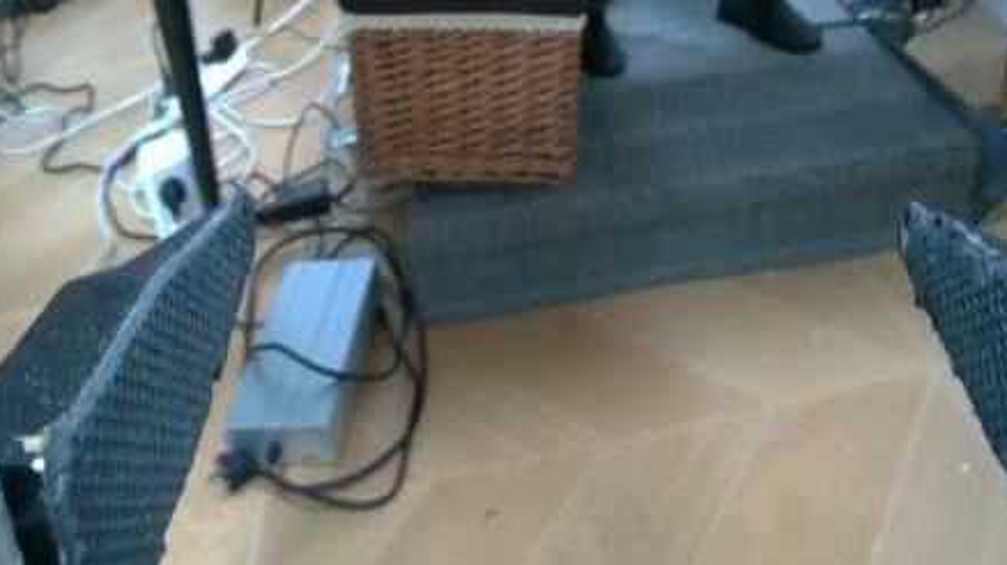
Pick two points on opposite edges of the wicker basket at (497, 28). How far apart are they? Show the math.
Actual size ≈ 29.4 cm
Endpoints: (348, 28), (582, 28)
Size in the image = 582 - 348 = 234 px
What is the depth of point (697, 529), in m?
0.774
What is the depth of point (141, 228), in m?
1.291
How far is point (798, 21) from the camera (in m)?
1.229
